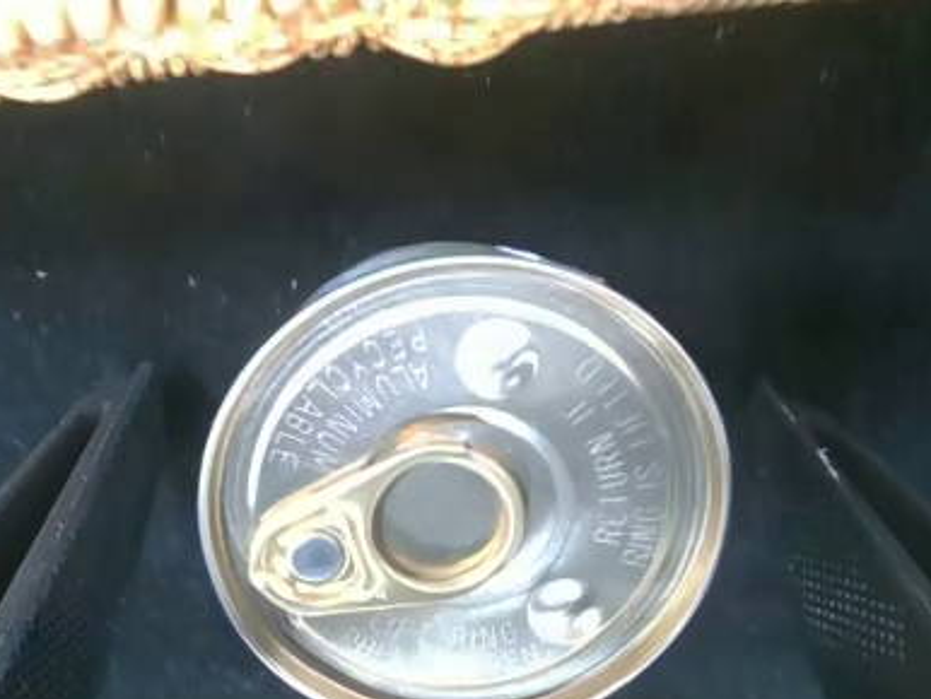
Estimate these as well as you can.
1. Quick check: width of the can lid? Measure in inches.
2.6 inches
